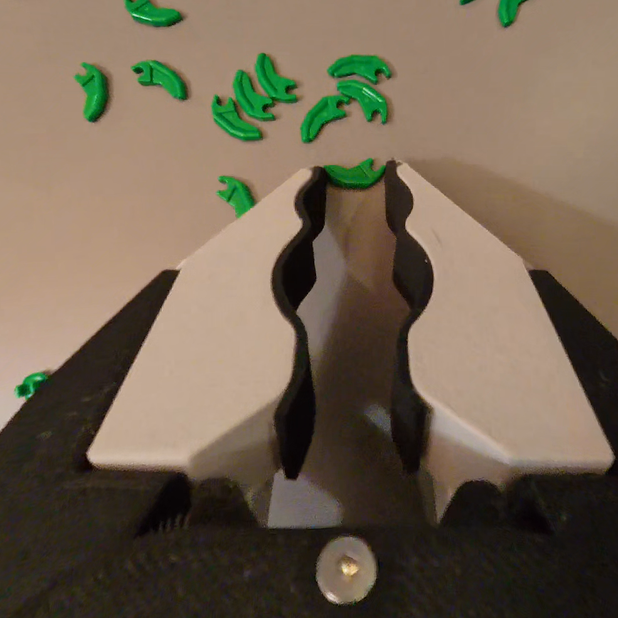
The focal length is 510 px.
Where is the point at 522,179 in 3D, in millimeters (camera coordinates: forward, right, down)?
(143, 65, -41)

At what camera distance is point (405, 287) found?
107mm

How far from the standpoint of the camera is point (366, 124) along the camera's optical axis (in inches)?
5.84

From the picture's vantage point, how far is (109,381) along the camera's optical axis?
0.080 m

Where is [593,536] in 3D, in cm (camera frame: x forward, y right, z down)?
(5.9, 3.2, 2.4)

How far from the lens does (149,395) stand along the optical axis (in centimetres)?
7.7

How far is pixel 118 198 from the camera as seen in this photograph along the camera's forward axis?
0.519 feet

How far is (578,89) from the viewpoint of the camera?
140 mm

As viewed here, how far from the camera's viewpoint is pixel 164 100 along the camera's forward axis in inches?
6.15

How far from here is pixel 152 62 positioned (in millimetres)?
153

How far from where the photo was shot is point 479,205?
0.475ft

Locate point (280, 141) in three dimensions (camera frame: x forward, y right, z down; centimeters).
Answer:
(15.2, -0.8, -5.4)
